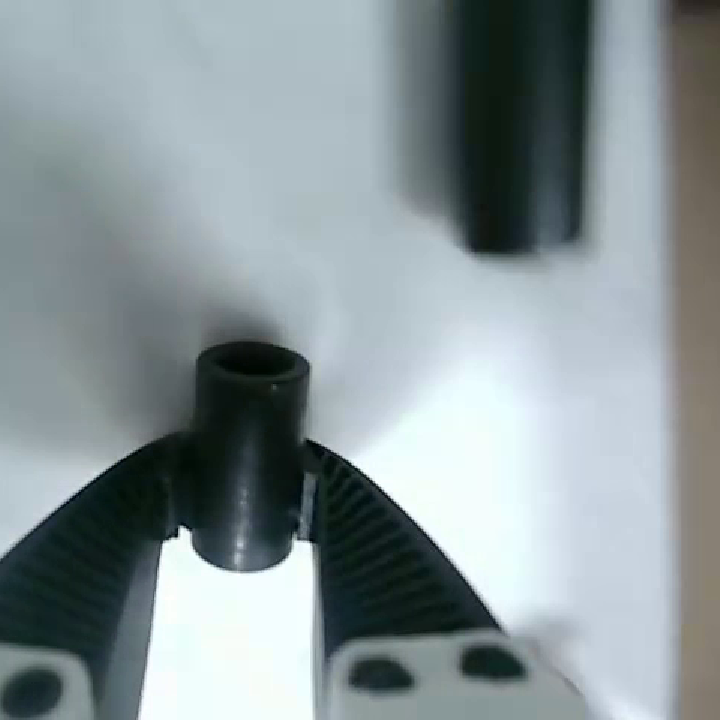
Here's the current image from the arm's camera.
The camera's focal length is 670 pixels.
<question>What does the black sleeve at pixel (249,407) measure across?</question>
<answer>roughly 2 cm</answer>
